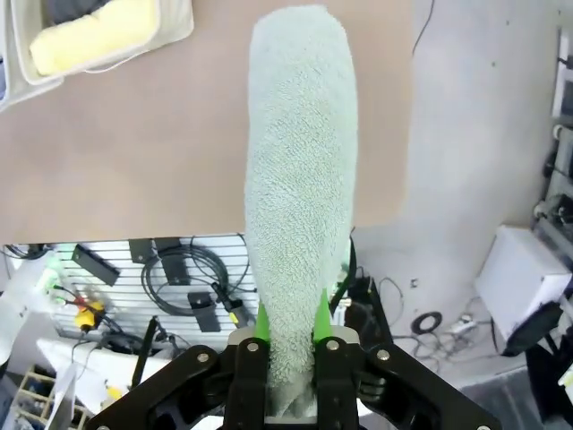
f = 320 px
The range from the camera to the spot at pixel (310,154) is 13 centimeters.
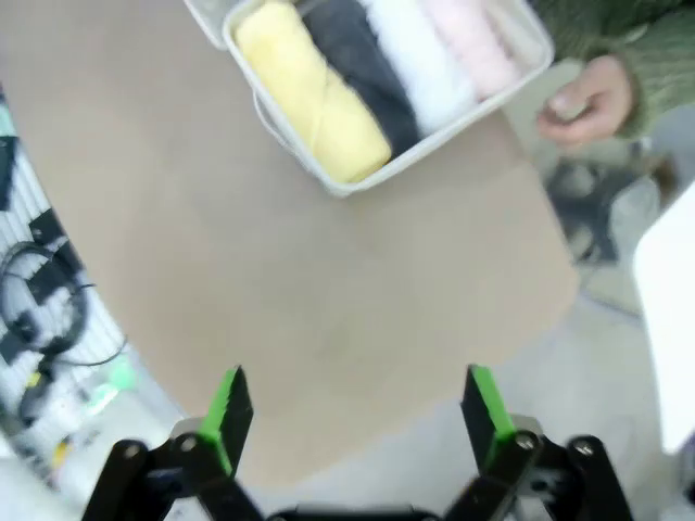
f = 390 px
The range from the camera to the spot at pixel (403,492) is 161 centimeters.
